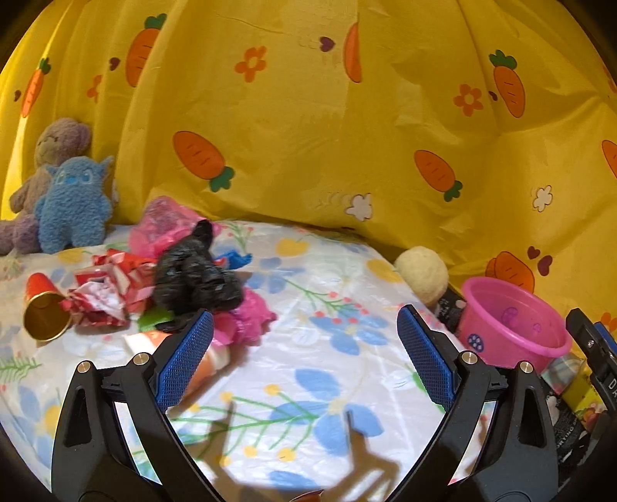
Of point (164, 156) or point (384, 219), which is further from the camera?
point (384, 219)

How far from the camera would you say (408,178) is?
0.53m

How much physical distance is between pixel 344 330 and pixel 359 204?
260 mm

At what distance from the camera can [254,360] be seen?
223 millimetres

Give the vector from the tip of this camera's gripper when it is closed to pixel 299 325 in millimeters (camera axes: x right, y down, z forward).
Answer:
(-7, 66, 157)

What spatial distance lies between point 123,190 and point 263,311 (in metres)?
0.39

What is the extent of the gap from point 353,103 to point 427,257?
35.8cm

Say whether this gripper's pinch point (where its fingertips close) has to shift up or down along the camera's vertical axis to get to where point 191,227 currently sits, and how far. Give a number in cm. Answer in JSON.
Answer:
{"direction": "up", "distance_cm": 5.5}

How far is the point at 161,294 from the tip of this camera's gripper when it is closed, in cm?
12.5

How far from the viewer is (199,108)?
1.314 feet

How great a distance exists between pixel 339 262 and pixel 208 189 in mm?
329

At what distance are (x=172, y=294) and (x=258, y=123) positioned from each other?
36.7 cm

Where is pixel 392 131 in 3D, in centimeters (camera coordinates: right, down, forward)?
(20.4, -27.0, 47.9)

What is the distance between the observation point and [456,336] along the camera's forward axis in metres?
0.31

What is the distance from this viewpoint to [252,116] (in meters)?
0.41

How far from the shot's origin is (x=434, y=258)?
480mm

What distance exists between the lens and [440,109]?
1.432 ft

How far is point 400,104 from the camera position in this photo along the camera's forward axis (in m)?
0.45

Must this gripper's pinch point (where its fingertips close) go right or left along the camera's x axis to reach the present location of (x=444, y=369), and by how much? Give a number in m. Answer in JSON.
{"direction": "right", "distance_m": 0.048}

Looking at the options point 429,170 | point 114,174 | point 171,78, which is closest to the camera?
point 171,78

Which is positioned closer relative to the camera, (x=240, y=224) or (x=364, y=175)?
(x=364, y=175)

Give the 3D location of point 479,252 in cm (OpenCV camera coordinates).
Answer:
(49.1, 1.8, 53.0)

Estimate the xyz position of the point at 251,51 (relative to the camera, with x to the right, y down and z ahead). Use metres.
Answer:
(-0.112, -0.406, 0.355)

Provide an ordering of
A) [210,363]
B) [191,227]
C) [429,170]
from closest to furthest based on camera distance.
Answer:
1. [210,363]
2. [191,227]
3. [429,170]

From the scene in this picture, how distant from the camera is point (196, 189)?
48.4cm

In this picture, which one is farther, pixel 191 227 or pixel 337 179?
pixel 337 179

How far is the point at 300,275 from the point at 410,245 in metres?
0.34
